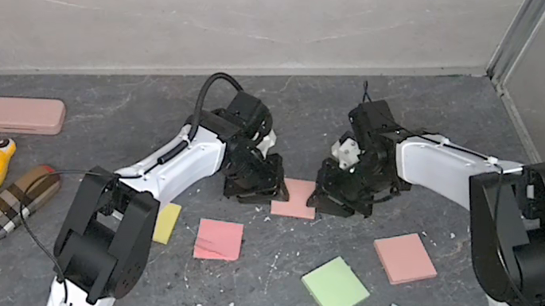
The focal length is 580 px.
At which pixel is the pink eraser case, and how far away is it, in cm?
(41, 116), 112.6 cm
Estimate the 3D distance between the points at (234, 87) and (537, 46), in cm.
67.6
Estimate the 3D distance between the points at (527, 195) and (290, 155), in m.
0.515
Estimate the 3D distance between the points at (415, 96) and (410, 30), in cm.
13.6
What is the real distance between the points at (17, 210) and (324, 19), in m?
0.691
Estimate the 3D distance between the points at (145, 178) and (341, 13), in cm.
65.4
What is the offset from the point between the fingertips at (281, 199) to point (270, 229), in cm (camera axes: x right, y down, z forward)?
-2.2, 5.0, -1.9
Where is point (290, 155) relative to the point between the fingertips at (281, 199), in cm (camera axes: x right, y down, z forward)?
2.7, -7.3, 7.2
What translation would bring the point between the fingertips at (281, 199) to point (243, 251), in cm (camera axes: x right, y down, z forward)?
-7.0, 8.0, -5.5
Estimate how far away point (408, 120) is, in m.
1.163
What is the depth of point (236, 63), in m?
1.263
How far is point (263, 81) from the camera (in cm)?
122.9
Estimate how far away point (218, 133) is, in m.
0.793
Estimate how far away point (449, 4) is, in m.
1.165
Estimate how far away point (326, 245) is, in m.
0.977
